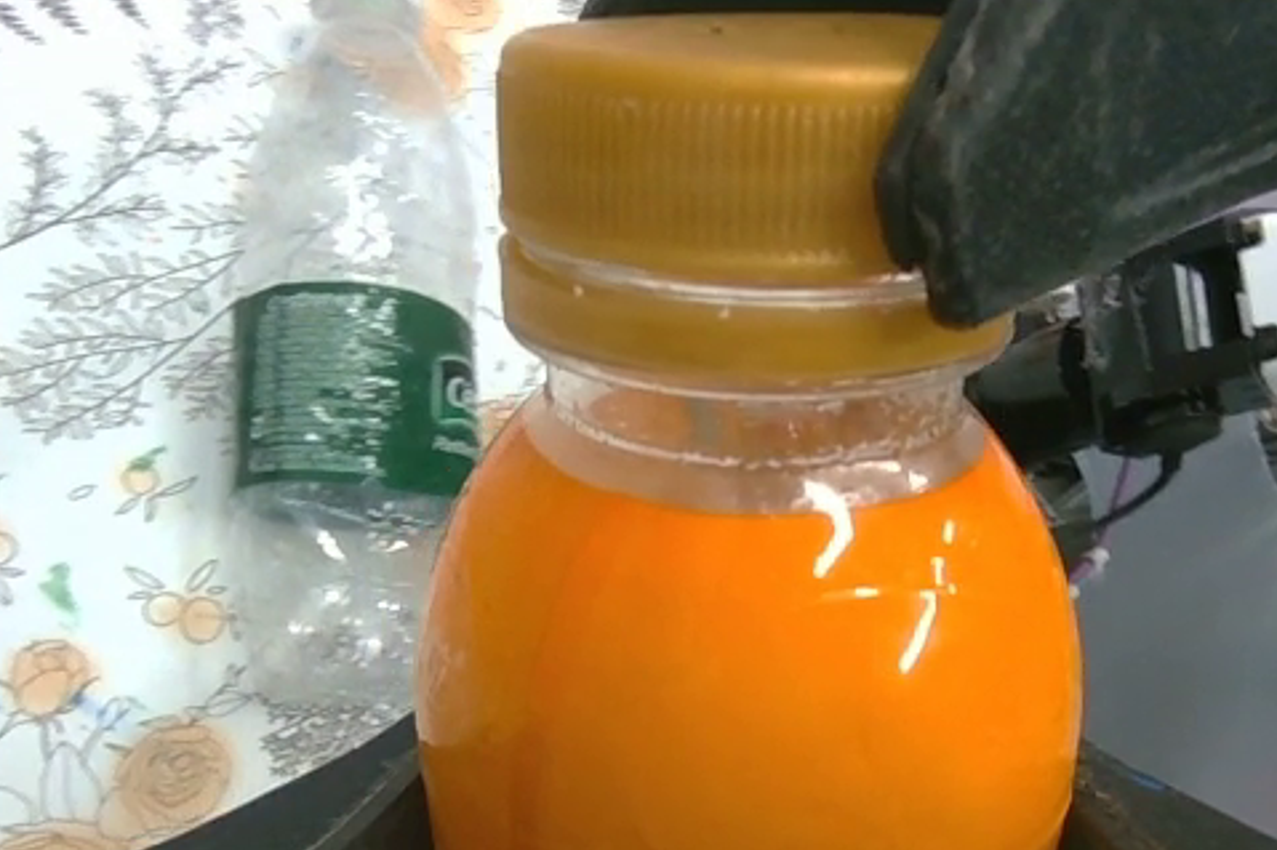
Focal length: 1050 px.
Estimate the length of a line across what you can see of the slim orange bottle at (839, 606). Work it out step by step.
Physical size ≈ 5.6 cm
Endpoints: (433, 606), (1070, 606)
Apparent size = 1070 - 433 = 637 px
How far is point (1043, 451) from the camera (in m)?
0.508
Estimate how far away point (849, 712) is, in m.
0.075
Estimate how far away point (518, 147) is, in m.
0.070
